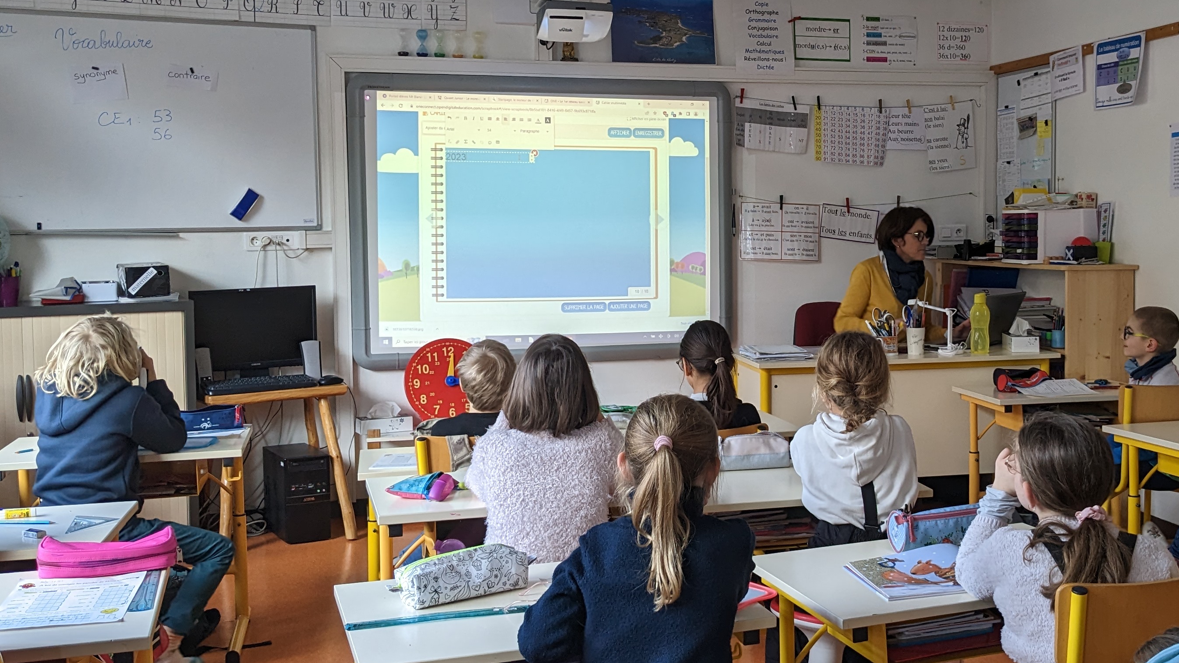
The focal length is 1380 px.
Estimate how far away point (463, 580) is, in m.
2.635
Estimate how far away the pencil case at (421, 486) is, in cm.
352.8
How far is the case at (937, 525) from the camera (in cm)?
302.1
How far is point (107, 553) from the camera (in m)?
2.709
